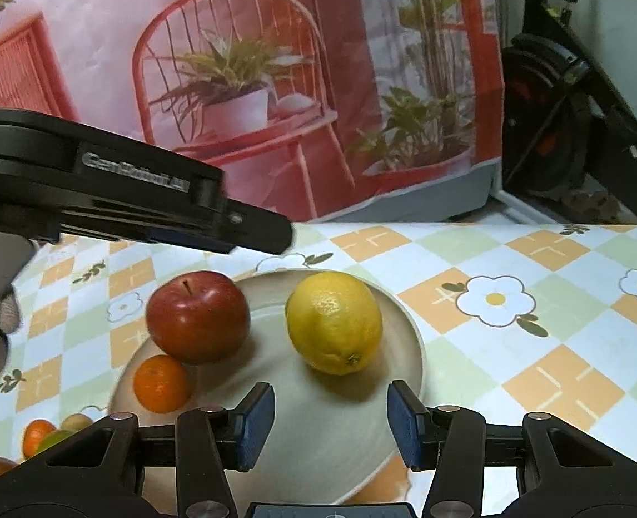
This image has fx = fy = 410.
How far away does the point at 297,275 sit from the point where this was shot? 30.4 cm.
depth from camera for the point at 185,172 12.4 cm.
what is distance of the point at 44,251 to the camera 55.2 cm.
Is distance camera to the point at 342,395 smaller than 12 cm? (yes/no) No.
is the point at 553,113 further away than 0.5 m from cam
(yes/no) Yes.
